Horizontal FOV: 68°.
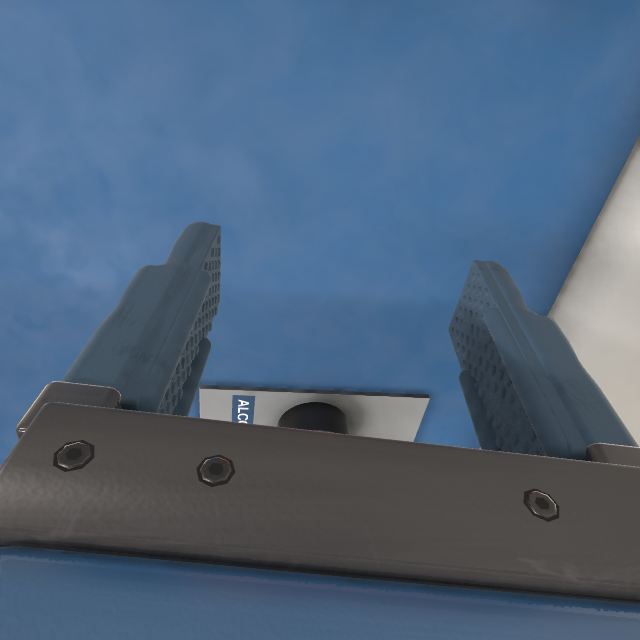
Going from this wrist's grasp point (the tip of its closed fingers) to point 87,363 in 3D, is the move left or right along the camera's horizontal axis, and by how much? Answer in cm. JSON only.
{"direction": "left", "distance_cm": 5.0}

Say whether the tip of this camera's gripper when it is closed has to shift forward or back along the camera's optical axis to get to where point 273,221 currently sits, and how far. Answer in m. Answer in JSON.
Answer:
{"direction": "forward", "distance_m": 0.144}

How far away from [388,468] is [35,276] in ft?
1.034

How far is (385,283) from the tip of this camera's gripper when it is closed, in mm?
183

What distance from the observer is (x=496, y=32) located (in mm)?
244

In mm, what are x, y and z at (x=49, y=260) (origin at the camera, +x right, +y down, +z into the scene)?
(-173, -38, 301)

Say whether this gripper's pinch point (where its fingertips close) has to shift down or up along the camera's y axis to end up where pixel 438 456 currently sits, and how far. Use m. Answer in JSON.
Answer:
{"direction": "down", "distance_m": 0.032}

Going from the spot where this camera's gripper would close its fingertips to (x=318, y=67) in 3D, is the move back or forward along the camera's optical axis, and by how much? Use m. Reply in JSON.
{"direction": "forward", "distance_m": 0.095}

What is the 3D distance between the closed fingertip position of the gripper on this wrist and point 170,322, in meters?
0.067

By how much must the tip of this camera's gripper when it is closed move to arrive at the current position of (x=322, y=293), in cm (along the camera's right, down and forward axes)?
(-0.5, -0.6, 17.9)

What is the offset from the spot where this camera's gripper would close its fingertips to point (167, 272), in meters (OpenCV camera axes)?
(-0.044, 0.001, -0.038)

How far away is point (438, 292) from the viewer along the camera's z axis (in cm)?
33.9

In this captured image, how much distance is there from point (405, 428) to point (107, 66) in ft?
1.117

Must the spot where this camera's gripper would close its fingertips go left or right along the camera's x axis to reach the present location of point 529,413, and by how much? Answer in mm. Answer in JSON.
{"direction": "right", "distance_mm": 36}

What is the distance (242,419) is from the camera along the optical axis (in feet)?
1.295

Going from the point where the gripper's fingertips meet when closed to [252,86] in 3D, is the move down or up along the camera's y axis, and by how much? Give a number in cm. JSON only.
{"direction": "up", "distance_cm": 11.1}

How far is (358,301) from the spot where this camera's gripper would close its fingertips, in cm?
18.7

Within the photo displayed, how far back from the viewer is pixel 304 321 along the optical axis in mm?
346

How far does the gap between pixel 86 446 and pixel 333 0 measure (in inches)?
9.65

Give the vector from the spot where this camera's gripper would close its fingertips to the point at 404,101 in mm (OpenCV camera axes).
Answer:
(40, -108, 108)
